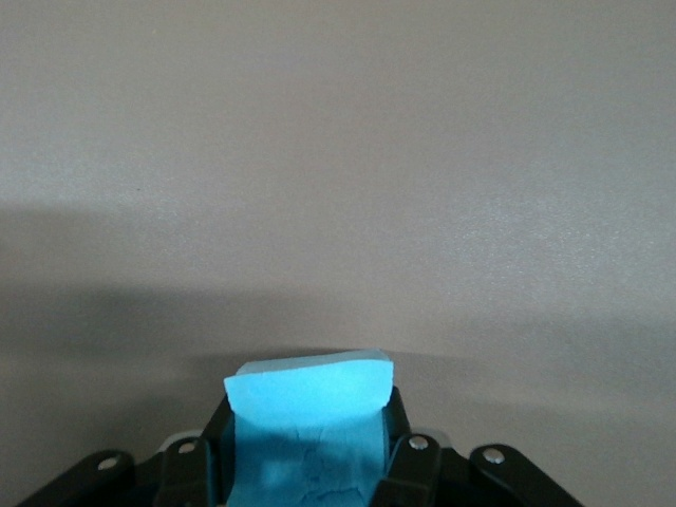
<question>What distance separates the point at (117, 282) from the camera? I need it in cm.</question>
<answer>20.0</answer>
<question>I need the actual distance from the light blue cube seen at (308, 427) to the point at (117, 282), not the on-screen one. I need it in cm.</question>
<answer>12.8</answer>
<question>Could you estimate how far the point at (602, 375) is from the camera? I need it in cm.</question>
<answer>19.0</answer>
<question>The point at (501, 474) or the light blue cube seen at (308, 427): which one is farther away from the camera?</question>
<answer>light blue cube seen at (308, 427)</answer>
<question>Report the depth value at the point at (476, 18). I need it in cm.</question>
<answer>20.1</answer>
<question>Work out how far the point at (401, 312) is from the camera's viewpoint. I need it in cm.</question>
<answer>19.5</answer>
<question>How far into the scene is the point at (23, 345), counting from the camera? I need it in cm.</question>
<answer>20.0</answer>
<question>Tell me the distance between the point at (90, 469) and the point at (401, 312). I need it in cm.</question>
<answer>13.4</answer>
